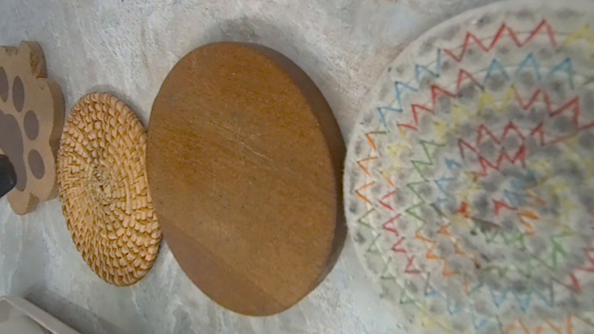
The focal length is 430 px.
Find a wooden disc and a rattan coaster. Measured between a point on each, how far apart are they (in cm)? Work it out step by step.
Wooden disc: at (245, 145), depth ≈ 17.2 cm
Rattan coaster: at (102, 153), depth ≈ 24.8 cm
Gap in the image plane ≈ 9.0 cm
Depth gap = 24.8 - 17.2 = 7.6 cm
Straight-line distance = √(gap in the image plane² + depth gap²) = √(9.0² + 7.6²) = 11.8 cm
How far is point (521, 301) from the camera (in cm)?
11.9
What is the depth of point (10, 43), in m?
0.323
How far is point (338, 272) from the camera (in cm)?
16.4
